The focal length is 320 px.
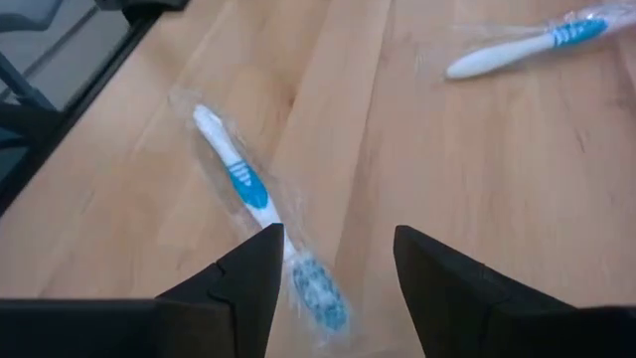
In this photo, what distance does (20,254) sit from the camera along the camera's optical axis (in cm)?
16.7

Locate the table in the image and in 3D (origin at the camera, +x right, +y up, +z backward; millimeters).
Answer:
[477, 179], at (77, 1, -154)

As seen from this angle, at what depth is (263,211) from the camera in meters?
0.153

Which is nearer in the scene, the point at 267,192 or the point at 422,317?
the point at 422,317

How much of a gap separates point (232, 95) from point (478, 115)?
149 millimetres

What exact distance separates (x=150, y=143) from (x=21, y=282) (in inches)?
3.69

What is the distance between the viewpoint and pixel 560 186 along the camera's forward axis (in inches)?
5.77

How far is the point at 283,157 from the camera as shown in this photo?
177mm

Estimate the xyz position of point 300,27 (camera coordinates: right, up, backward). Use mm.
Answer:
(-11, 115, -242)

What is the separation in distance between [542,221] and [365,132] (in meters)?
0.093

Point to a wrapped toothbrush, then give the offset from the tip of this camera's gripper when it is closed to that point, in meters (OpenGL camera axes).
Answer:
(260, 207), offset (-0.037, 0.006, -0.045)

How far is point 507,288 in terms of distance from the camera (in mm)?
64

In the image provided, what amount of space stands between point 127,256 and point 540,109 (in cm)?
22.5

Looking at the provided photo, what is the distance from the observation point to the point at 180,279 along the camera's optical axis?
147 mm

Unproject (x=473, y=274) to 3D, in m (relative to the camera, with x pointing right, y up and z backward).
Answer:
(0.034, -0.020, -0.070)

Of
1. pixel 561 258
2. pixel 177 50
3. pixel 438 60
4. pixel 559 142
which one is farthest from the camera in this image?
pixel 177 50

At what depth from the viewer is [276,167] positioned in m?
0.174

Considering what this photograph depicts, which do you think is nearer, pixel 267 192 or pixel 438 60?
pixel 267 192

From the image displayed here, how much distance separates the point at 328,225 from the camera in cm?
15.2
